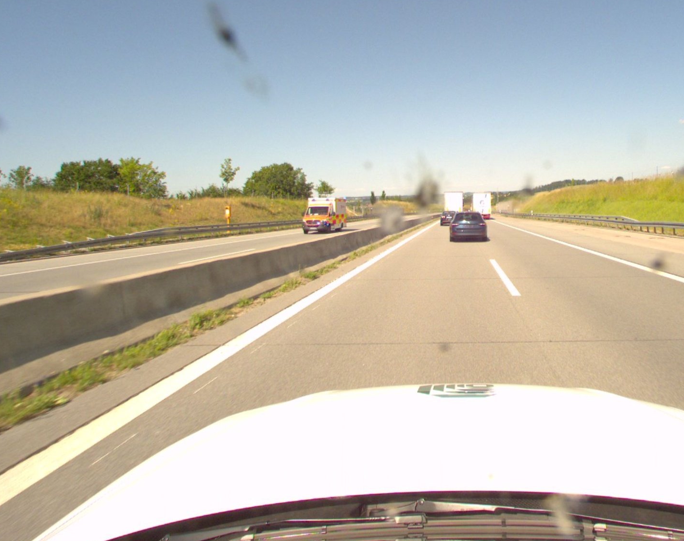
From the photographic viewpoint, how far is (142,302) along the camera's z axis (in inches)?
260

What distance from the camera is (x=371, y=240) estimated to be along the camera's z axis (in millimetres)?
20148

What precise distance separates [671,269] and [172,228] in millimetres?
28870

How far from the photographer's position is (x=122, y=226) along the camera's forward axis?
110ft

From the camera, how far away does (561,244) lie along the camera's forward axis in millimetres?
17993

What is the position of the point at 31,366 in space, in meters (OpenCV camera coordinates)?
(-2.65, 0.79, 5.09)

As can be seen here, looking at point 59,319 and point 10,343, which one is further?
point 59,319

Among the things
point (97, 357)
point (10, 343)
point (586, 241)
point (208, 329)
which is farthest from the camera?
point (586, 241)

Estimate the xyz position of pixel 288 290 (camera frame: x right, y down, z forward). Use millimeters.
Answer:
(-907, 349, 9682)

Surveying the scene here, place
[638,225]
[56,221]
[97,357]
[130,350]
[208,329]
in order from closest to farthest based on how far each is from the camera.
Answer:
1. [97,357]
2. [130,350]
3. [208,329]
4. [638,225]
5. [56,221]

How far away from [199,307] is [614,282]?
24.1 ft

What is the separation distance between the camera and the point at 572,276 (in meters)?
9.66

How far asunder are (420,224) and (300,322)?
39.5 metres

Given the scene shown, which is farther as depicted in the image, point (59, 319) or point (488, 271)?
point (488, 271)

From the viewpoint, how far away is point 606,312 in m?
6.19

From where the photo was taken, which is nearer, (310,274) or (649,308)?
(649,308)

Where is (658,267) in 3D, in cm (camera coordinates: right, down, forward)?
(787, 2, 1031)

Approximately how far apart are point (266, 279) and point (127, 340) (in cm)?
381

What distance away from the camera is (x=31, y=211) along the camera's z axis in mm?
29732

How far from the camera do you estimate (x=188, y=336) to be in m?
6.48

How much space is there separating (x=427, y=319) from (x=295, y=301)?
291 cm

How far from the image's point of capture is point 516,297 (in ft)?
25.1

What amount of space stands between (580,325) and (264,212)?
166 ft
